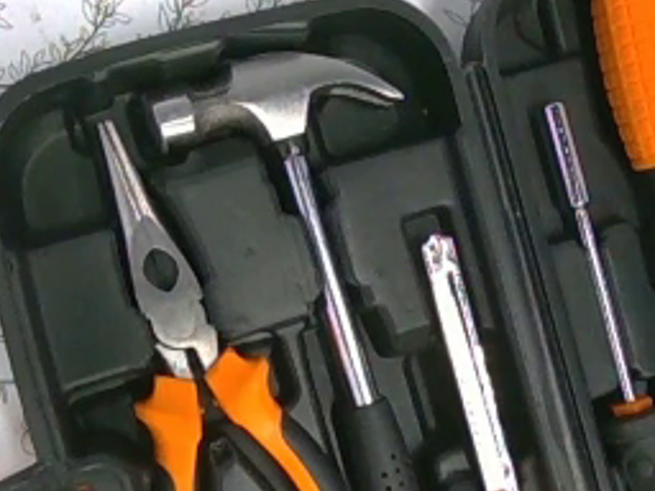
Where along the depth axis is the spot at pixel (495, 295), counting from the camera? ~300 millimeters
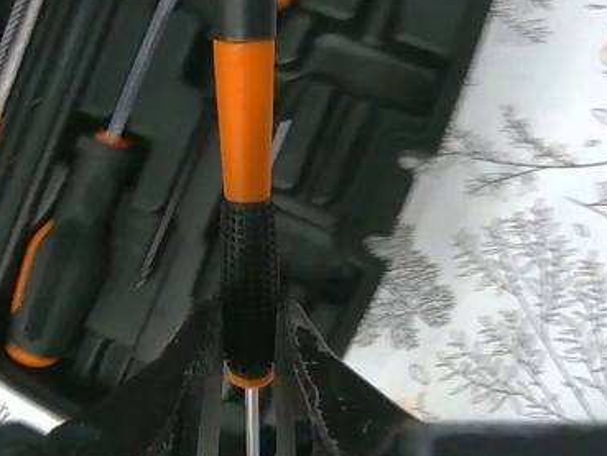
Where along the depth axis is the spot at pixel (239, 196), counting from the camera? ~128 millimeters
